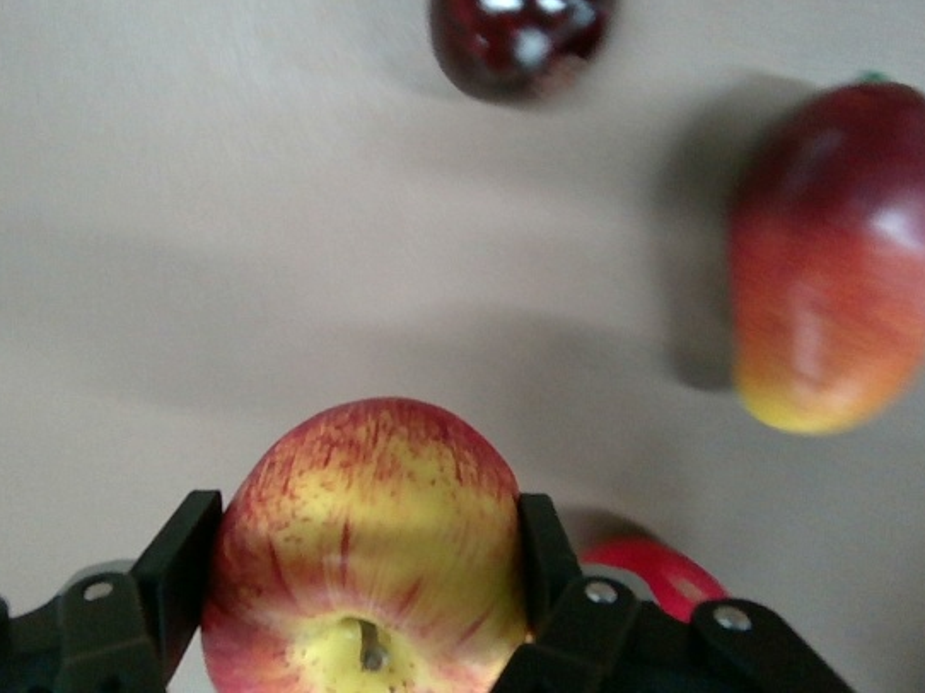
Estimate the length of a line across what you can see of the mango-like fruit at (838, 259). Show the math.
Actual span ≈ 11.7 cm
Endpoints: (838, 87), (838, 429)
Apparent span = 429 - 87 = 342 px
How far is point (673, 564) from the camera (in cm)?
26.2
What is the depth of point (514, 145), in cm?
25.7
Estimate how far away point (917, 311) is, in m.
0.206
